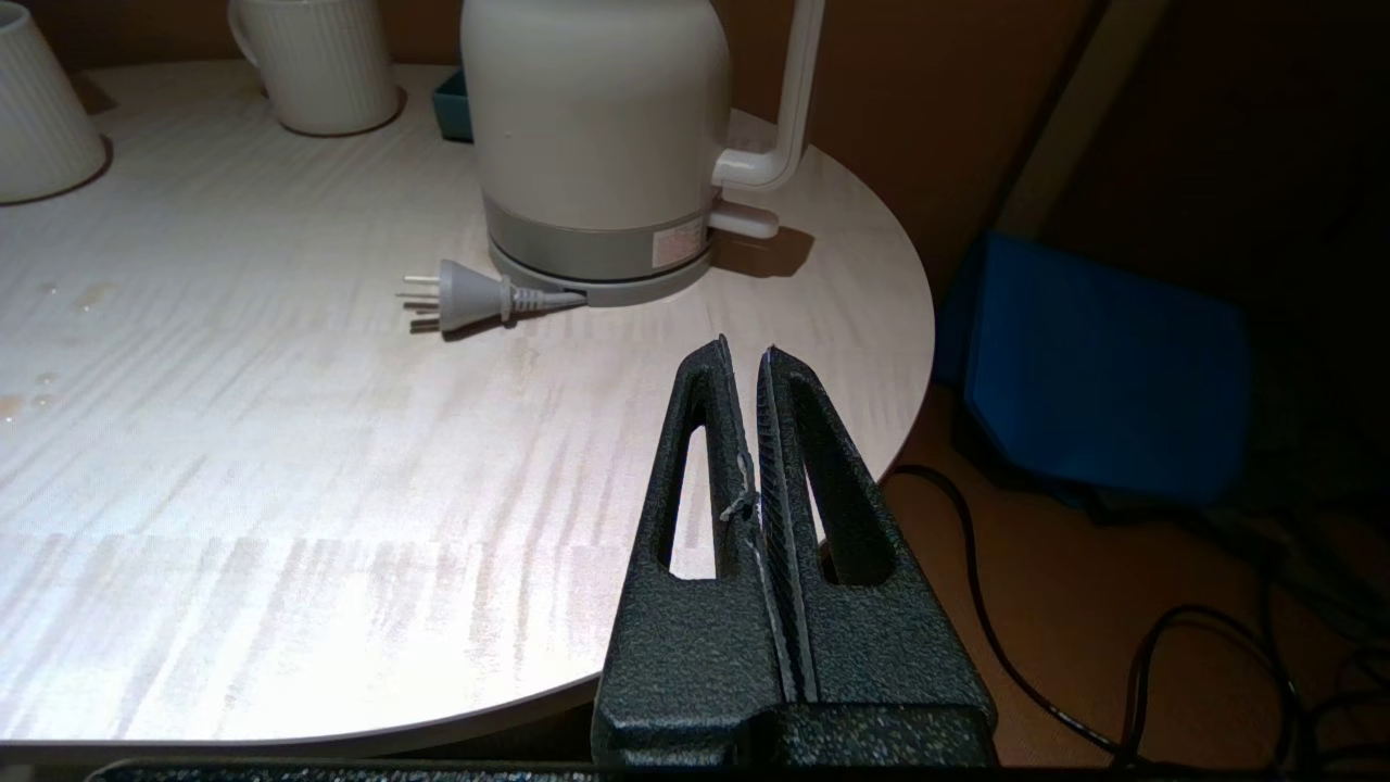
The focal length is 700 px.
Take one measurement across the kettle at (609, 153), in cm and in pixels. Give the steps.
Actual size ≈ 16.8 cm
Opposite edges: (477, 153), (801, 153)
Size in pixels = 801 − 477 = 324 px
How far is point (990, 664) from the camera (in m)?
0.553
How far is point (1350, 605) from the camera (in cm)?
59.5
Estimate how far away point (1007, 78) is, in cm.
67.2
